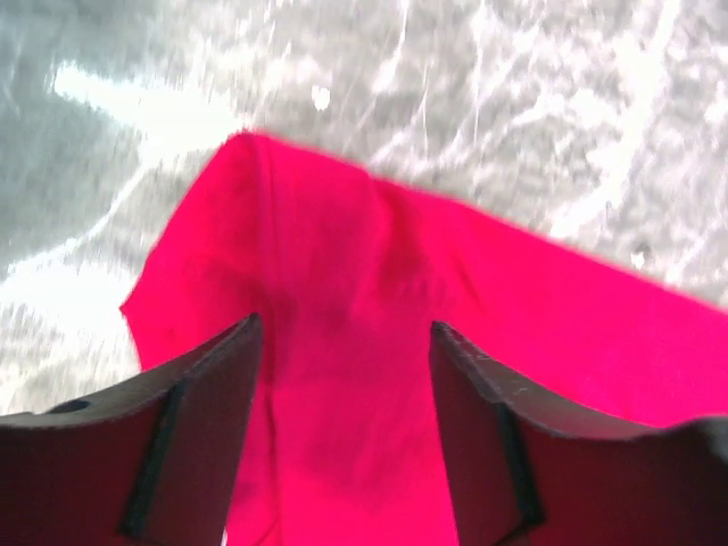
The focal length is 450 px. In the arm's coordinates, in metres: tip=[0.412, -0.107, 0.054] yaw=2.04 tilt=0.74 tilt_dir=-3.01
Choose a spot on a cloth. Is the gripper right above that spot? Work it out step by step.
Cloth: pixel (349, 258)
Going straight down, the gripper lands at: (325, 305)
Gap right in the picture: about 0.009 m
Gap up in the picture: about 0.019 m
Picture right, in the arm's axes = (cos(yaw), sin(yaw)) = (cos(2.04), sin(2.04)) = (-0.452, 0.892)
Picture up, in the arm's axes = (-sin(yaw), cos(yaw)) = (-0.892, -0.452)
Move = gap right * picture right + gap up * picture up = 0.009 * (-0.452, 0.892) + 0.019 * (-0.892, -0.452) = (-0.021, -0.001) m
New position = tip + move = (0.412, -0.107) + (-0.021, -0.001) = (0.391, -0.108) m
Distance to move = sqrt((-0.021)^2 + (-0.001)^2) = 0.021 m
Lined up (within 0.02 m)? 0.021 >= 0.02, so no
